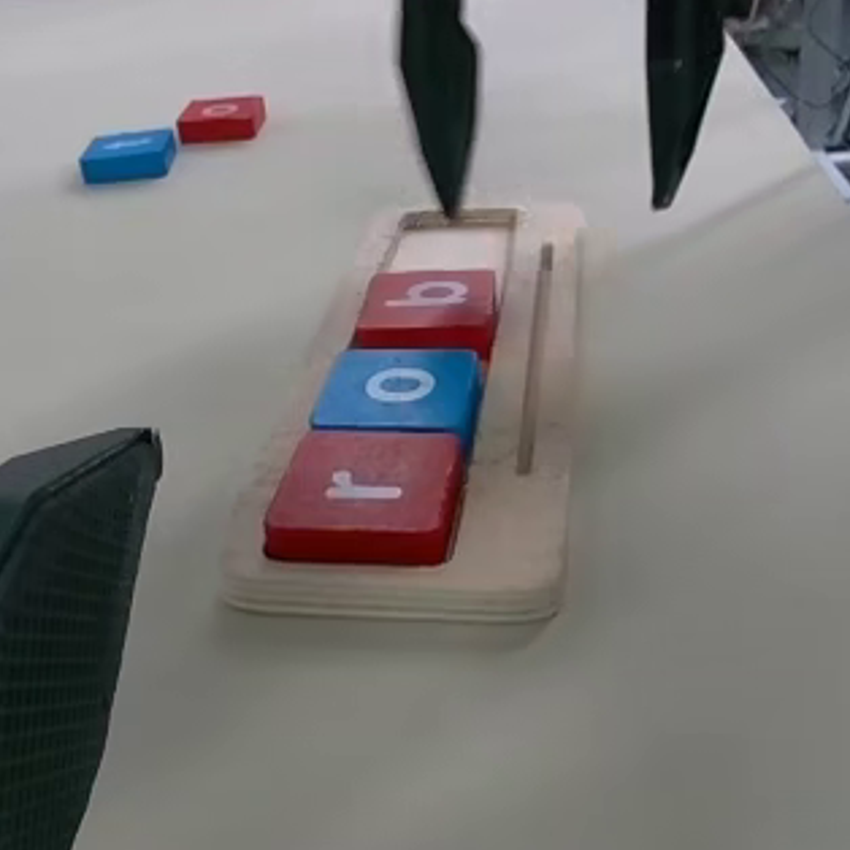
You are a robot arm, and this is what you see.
The blue block at [380, 388] is at a depth of 8 inches.
In camera coordinates, the small red block at [364, 496] has a depth of 7 inches.
